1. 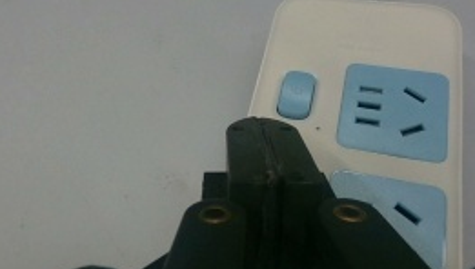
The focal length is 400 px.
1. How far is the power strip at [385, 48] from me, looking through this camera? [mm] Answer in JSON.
{"estimate_mm": 145}
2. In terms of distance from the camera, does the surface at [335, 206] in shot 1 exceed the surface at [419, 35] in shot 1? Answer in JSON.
{"estimate": false}
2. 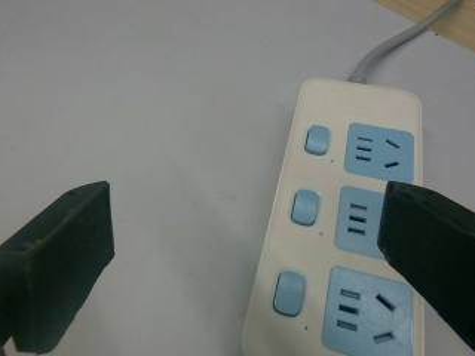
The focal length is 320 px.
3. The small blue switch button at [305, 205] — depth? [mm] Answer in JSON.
{"estimate_mm": 160}
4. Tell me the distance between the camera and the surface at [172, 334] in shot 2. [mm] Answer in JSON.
{"estimate_mm": 159}
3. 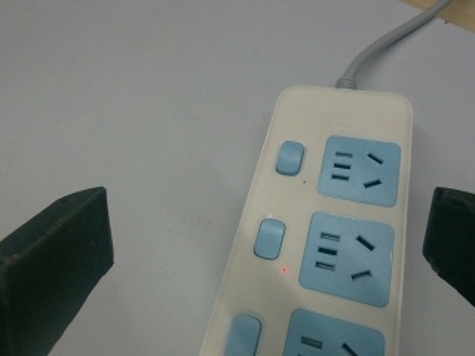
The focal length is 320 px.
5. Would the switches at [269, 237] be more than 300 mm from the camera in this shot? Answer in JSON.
{"estimate": false}
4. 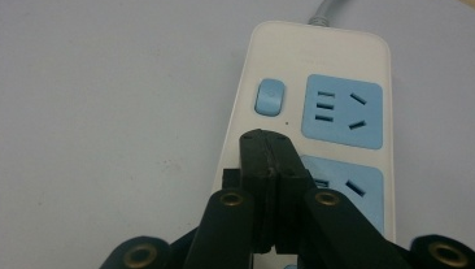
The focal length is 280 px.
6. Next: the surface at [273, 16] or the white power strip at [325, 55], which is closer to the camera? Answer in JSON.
{"estimate": "white power strip at [325, 55]"}
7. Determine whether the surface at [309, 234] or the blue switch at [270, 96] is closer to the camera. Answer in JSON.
{"estimate": "surface at [309, 234]"}
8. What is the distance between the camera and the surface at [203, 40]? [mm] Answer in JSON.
{"estimate_mm": 186}
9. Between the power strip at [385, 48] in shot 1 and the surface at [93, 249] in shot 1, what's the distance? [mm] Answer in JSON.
{"estimate_mm": 134}
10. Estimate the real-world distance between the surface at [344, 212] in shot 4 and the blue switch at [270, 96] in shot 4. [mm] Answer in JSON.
{"estimate_mm": 71}
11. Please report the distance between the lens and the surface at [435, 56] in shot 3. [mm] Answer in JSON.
{"estimate_mm": 210}
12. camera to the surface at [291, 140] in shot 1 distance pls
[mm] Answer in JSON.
{"estimate_mm": 91}
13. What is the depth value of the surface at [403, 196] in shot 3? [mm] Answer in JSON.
{"estimate_mm": 138}
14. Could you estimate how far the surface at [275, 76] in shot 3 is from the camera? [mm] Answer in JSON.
{"estimate_mm": 230}
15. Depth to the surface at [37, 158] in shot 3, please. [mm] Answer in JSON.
{"estimate_mm": 235}
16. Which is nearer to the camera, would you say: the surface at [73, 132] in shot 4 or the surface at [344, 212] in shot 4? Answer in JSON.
{"estimate": "surface at [344, 212] in shot 4"}
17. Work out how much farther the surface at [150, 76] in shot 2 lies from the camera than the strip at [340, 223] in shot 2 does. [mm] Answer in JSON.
{"estimate_mm": 99}
